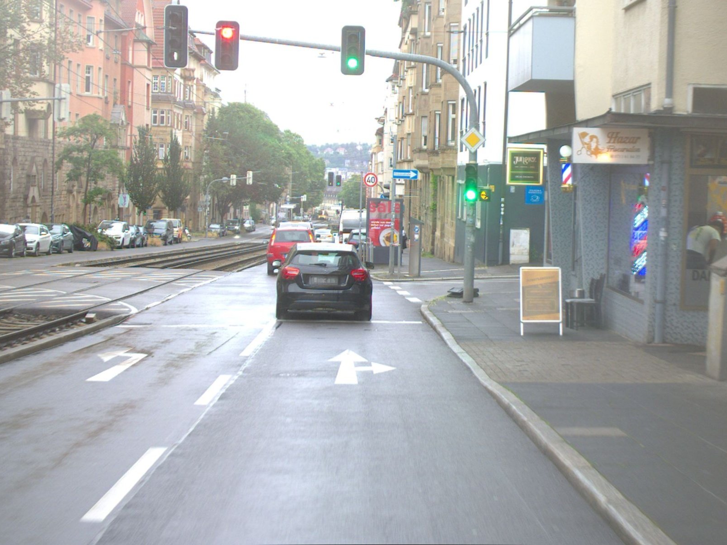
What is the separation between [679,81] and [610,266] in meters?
4.93

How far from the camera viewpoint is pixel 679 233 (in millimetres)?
21620

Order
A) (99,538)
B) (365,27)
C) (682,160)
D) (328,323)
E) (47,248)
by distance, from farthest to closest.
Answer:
(47,248) > (365,27) > (328,323) > (682,160) > (99,538)

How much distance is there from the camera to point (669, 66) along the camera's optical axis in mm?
21617

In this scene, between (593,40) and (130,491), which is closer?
(130,491)

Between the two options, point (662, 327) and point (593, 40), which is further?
point (593, 40)

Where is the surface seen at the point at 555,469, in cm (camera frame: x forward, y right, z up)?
(1071, 132, -135)

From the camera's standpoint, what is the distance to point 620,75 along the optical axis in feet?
83.7

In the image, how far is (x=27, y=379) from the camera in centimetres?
1708

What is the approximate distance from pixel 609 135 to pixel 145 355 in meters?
7.06

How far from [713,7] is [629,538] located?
47.7 feet

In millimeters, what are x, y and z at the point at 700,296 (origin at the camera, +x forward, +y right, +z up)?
(21770, 4731, -332)

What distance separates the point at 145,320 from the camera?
93.7 feet

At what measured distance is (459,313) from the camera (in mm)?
29772

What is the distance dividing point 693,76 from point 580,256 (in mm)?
8686

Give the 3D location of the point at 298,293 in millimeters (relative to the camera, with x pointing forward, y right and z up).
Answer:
(27764, -1156, -374)

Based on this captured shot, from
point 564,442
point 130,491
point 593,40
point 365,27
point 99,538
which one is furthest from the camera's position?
point 365,27

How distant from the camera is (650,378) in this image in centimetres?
1734

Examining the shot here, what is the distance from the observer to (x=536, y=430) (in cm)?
1250

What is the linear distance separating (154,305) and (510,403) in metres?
18.5

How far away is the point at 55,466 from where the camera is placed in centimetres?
1063

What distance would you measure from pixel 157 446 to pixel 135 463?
110cm

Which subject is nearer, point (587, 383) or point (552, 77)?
point (587, 383)
